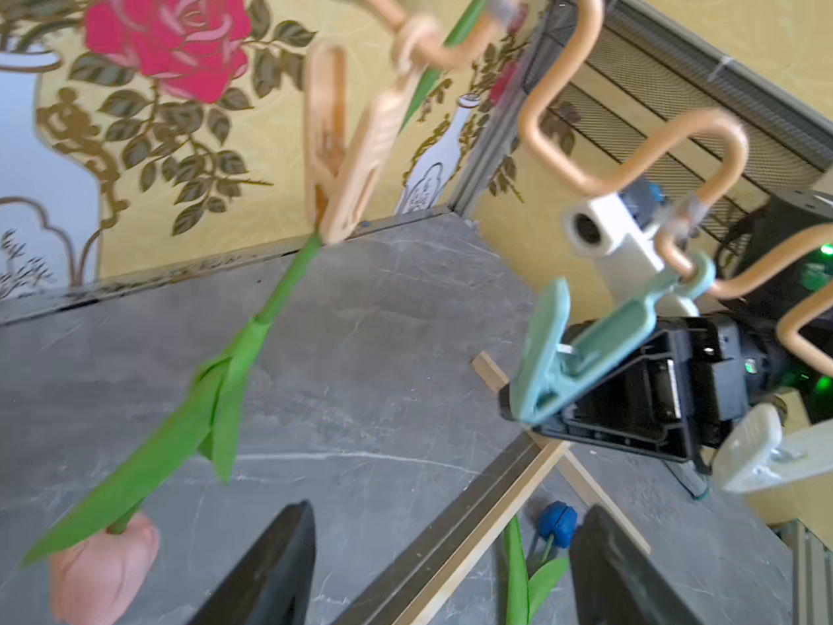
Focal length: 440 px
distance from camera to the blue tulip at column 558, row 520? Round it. 44 cm
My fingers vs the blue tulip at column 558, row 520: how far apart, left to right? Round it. 12 cm right
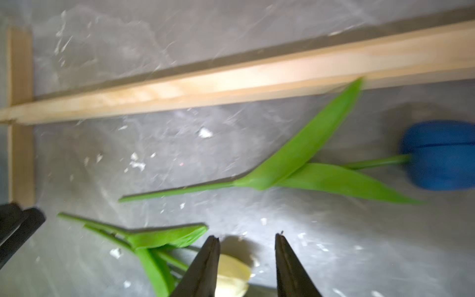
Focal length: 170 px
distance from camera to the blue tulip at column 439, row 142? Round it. 9 cm
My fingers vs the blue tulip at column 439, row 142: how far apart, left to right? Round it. 11 cm right
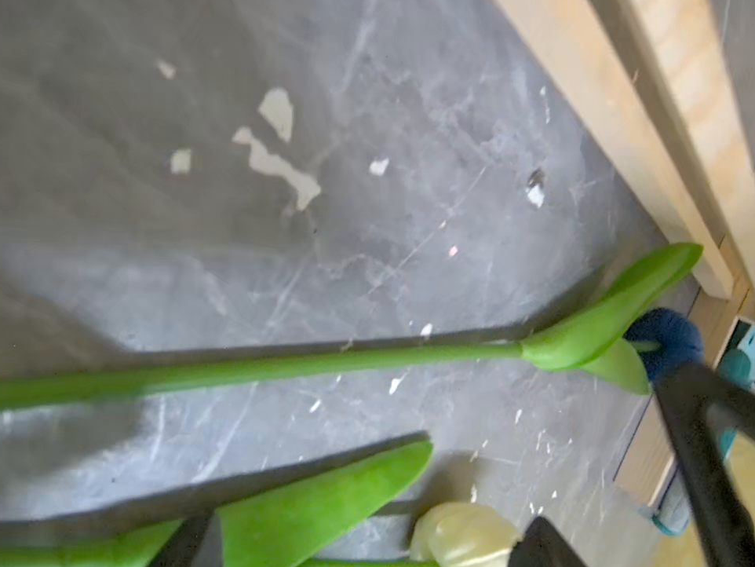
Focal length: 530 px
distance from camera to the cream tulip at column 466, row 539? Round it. 17 cm
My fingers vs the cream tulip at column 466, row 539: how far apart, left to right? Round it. 4 cm right
